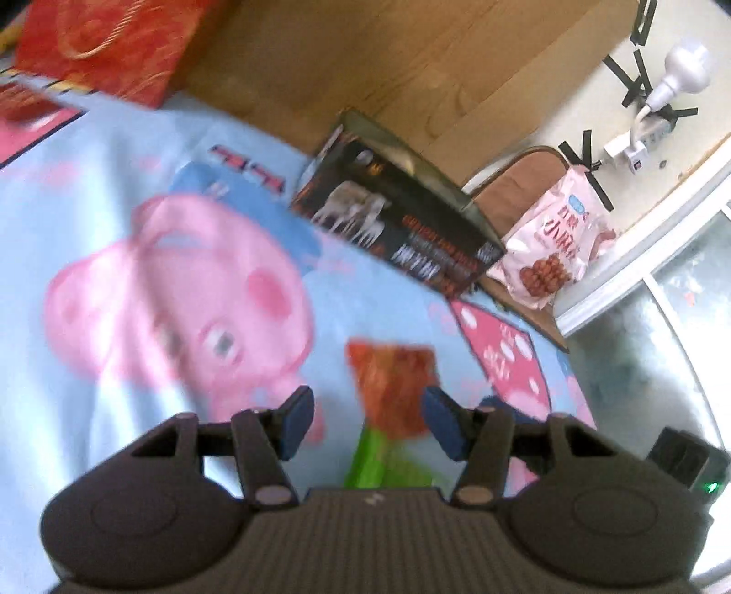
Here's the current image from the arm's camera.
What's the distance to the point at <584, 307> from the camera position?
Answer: Approximately 664 millimetres.
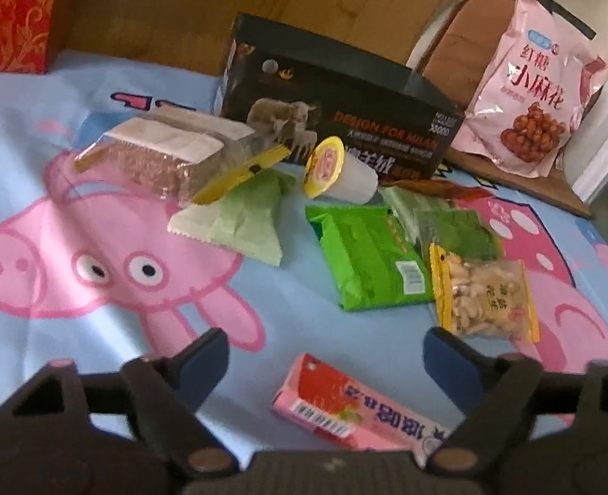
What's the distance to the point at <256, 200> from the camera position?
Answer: Approximately 241 millimetres.
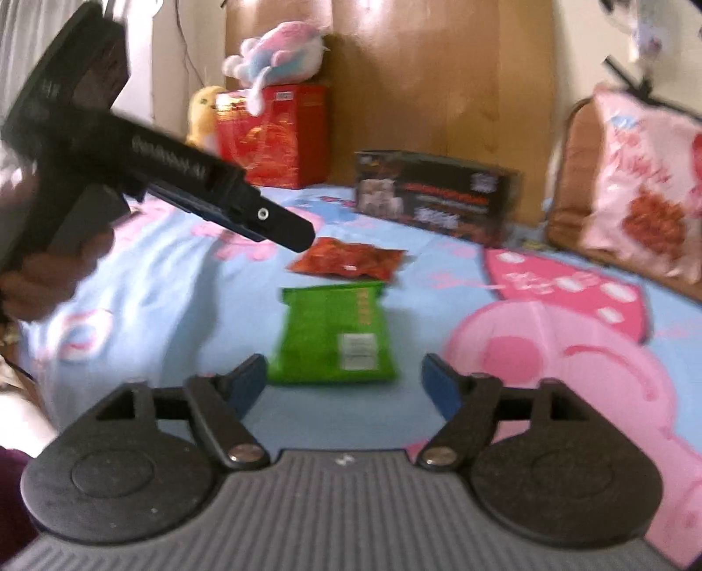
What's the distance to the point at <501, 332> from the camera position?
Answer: Approximately 199 millimetres.
